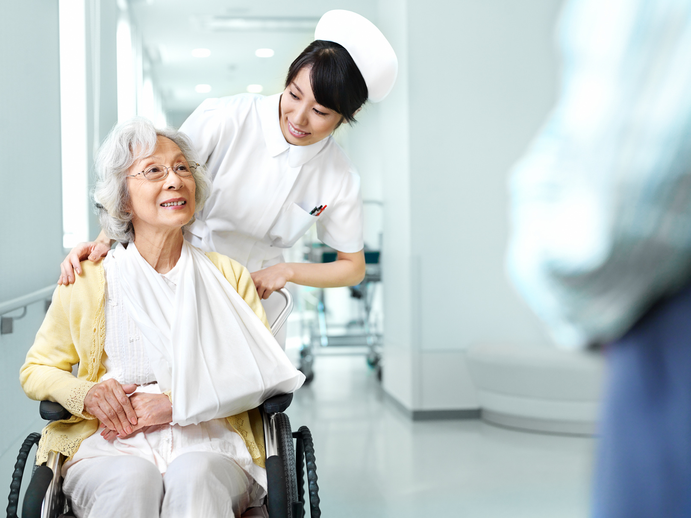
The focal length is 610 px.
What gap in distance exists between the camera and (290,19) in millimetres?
4832

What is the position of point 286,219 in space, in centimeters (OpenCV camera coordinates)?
(-18, -12, 186)

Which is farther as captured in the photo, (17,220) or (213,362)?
(17,220)

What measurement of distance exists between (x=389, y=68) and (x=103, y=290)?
3.05 feet

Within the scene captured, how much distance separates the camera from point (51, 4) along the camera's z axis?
310 centimetres

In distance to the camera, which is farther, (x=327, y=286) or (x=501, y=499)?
(x=501, y=499)

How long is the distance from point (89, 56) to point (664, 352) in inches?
151

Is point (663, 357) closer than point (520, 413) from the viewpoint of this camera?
Yes

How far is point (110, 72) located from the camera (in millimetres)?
4070

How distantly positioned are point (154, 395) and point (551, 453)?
2374mm

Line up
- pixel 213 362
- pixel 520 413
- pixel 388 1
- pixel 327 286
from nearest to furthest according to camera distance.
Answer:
pixel 213 362, pixel 327 286, pixel 520 413, pixel 388 1

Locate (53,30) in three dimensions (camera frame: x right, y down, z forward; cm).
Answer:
(-151, -118, 314)

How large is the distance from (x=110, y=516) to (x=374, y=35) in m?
1.29

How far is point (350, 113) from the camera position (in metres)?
1.64

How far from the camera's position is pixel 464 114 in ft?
12.0

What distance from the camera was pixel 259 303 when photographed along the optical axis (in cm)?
158

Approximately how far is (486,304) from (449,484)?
4.26 feet

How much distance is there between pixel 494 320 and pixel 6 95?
9.14 ft

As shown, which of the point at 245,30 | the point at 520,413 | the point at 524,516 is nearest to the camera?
the point at 524,516

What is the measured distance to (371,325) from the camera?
5426 millimetres

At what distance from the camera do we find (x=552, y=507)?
7.99ft

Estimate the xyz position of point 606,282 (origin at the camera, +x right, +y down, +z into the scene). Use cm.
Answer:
(19, 2, 43)

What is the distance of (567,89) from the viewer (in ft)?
1.51
